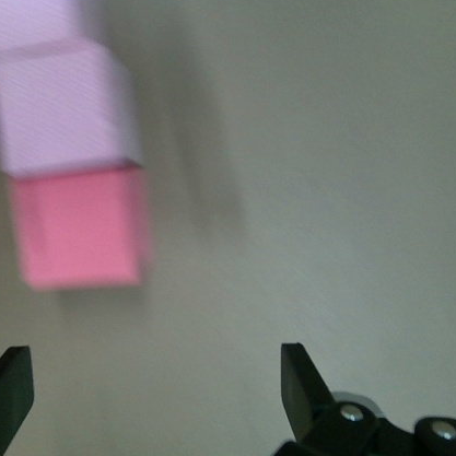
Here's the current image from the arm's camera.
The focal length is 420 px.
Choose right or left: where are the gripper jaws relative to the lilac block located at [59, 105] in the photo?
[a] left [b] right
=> b
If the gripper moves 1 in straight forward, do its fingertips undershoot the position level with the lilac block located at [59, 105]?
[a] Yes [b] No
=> a
